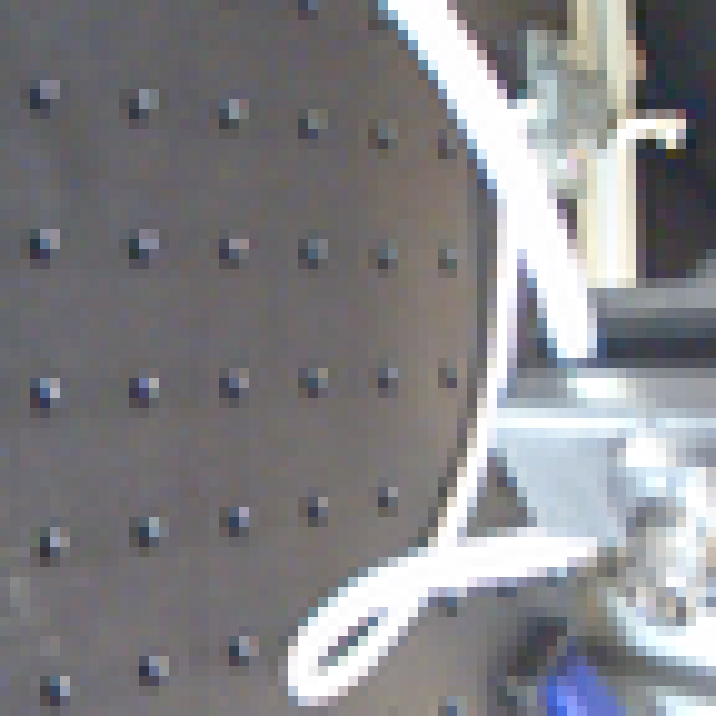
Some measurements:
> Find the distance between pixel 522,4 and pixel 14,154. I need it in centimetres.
Approximately 18.0 cm.
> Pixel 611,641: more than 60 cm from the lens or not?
No.
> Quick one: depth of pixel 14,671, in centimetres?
Approximately 22.7 cm.
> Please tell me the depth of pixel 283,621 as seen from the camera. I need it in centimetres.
Approximately 27.6 cm.
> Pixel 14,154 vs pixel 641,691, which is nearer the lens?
Pixel 14,154.
